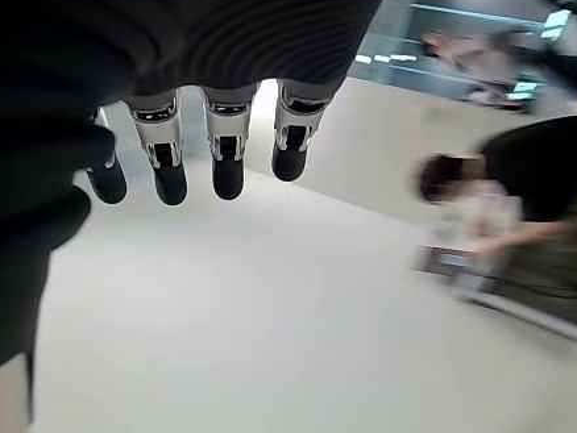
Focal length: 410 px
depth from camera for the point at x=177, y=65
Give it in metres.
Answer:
0.080 metres
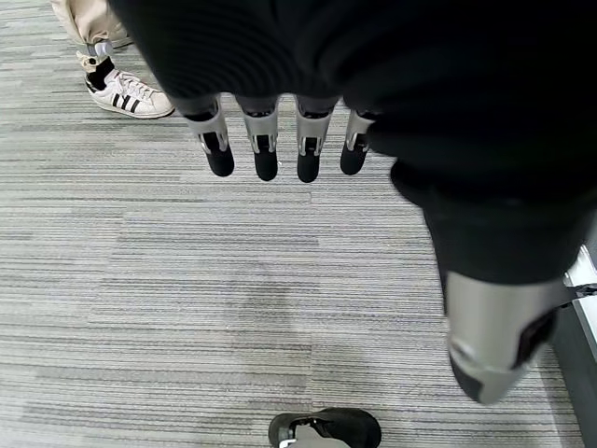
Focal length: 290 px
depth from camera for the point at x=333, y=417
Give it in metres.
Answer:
0.503 metres
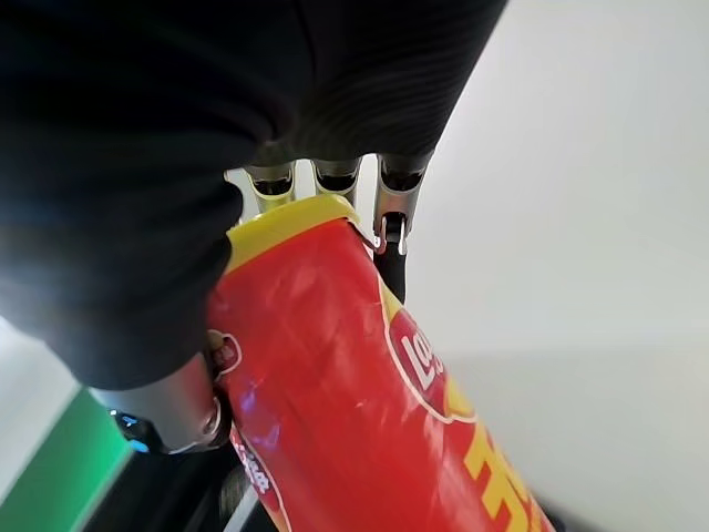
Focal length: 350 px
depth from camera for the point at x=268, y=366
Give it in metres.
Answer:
0.089 metres
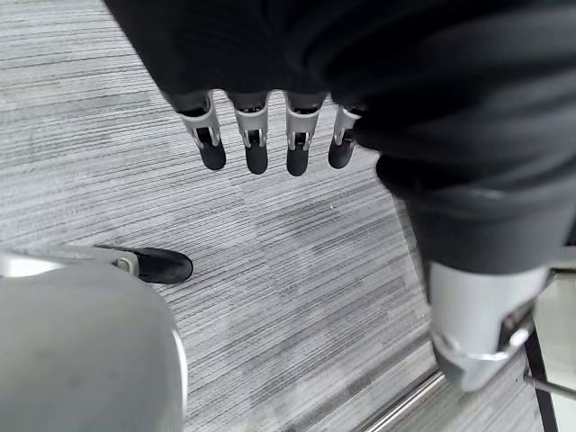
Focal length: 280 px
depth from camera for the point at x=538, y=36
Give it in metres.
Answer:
0.034 metres
